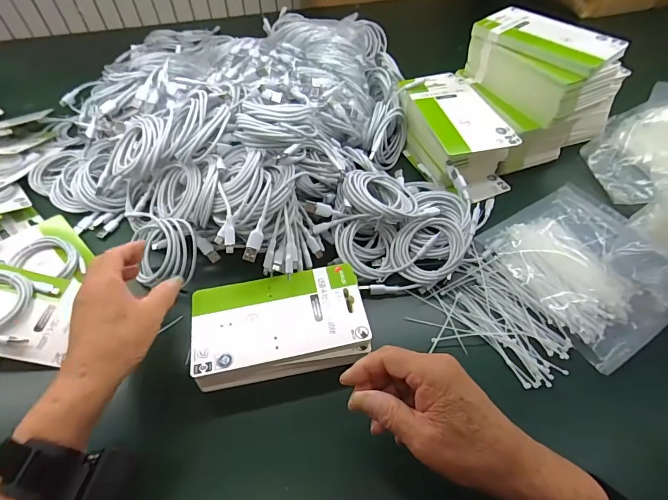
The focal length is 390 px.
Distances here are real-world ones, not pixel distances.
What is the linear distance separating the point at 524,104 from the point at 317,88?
0.294 m

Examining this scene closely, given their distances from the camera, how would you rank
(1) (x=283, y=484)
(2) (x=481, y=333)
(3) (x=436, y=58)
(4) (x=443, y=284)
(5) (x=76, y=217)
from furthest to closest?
(3) (x=436, y=58) → (5) (x=76, y=217) → (4) (x=443, y=284) → (2) (x=481, y=333) → (1) (x=283, y=484)

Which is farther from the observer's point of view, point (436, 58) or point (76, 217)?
point (436, 58)

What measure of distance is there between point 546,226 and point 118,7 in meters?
1.619

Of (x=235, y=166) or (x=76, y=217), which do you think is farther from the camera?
(x=76, y=217)

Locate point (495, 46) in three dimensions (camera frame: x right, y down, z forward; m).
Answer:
(0.230, -0.291, 0.554)

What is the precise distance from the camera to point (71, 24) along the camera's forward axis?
1414mm

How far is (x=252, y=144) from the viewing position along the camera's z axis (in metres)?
0.442

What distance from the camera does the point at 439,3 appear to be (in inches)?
42.54

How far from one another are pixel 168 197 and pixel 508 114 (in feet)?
1.589

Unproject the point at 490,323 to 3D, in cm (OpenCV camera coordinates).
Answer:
(17.6, 8.2, 43.5)

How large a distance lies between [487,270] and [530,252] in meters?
0.055

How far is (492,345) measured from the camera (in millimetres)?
421

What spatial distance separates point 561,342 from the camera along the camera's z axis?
0.414 metres

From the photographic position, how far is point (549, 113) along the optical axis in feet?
1.698

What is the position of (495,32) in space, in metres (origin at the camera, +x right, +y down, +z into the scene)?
(0.227, -0.305, 0.544)

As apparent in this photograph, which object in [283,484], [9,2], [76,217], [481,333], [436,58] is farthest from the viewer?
[9,2]

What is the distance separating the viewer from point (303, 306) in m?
0.417

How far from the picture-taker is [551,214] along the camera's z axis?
52.4cm

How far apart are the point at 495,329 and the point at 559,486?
19.2cm

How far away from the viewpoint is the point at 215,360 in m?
0.380

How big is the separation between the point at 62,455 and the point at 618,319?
1.737 feet

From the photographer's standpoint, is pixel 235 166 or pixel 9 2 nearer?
pixel 235 166
